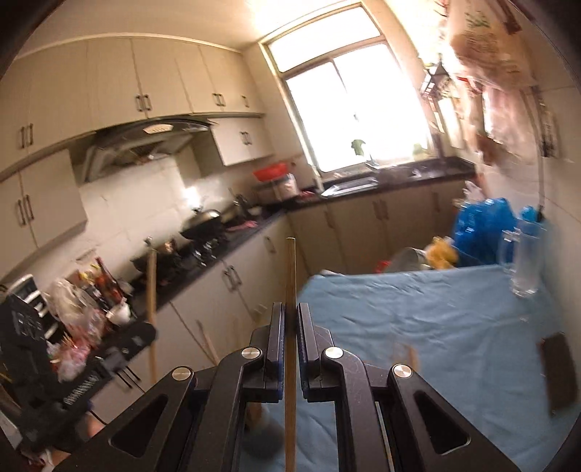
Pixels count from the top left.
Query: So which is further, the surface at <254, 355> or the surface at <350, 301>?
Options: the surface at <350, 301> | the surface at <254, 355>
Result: the surface at <350, 301>
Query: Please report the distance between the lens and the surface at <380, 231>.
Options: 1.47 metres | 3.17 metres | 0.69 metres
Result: 1.47 metres
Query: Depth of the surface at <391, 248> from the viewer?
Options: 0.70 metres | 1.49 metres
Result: 1.49 metres
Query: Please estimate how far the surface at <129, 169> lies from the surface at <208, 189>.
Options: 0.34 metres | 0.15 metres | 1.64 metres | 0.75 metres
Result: 0.75 metres
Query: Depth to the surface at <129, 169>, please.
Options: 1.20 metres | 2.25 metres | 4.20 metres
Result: 1.20 metres
